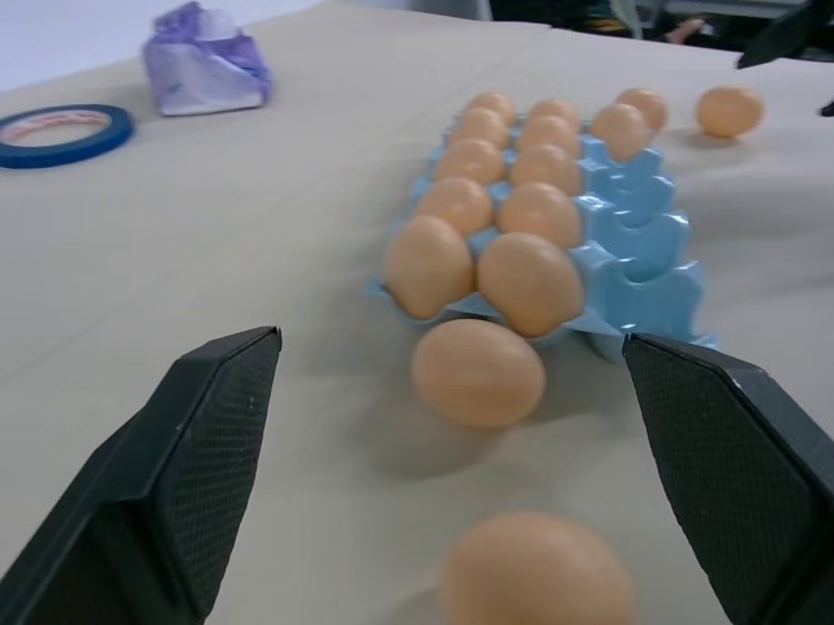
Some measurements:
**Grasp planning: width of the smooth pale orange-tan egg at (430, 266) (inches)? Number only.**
1.6

